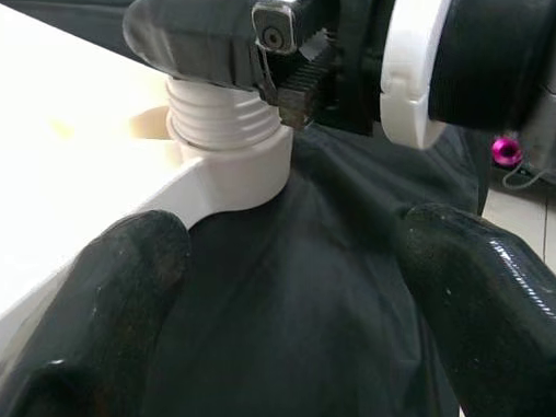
**Where along the depth axis is the spot at pixel (320, 187), counting from the camera in cm? Tell me briefly.**
Roughly 22.3 centimeters from the viewpoint.

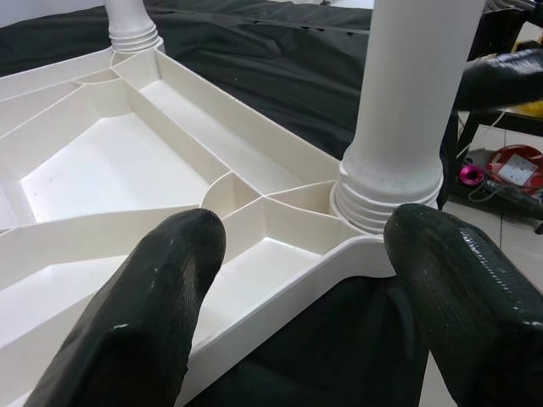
**Where along the depth axis is the spot at pixel (249, 195), counting from the camera in cm? Tell me briefly.**
Roughly 19.1 centimeters from the viewpoint.

